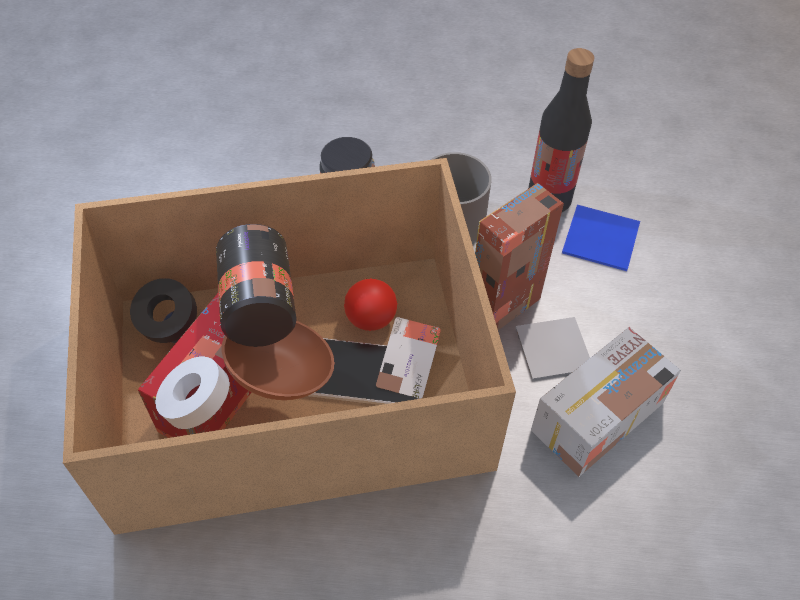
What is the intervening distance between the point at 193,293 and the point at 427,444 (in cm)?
37.9

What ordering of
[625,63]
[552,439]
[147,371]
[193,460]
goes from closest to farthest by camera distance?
1. [193,460]
2. [552,439]
3. [147,371]
4. [625,63]

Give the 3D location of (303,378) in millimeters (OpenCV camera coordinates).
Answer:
(-99, 81, 889)

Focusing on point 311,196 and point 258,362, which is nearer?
point 258,362

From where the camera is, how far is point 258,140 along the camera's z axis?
1.206 metres

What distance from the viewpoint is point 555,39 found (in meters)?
1.342

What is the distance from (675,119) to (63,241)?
856 millimetres

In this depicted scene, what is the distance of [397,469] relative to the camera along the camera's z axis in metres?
0.871

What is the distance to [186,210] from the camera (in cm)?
93.4

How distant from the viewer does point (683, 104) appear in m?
1.258

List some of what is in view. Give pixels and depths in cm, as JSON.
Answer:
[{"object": "tile", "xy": [601, 237], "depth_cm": 110.4}]

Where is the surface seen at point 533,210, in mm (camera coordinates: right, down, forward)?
(140, -94, 903)

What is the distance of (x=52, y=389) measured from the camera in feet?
3.188

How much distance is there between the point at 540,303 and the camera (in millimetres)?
1048

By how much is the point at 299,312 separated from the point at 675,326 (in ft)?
1.476

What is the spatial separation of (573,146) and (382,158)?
0.279 meters

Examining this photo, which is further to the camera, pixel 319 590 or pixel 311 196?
pixel 311 196

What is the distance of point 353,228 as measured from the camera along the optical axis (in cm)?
100.8
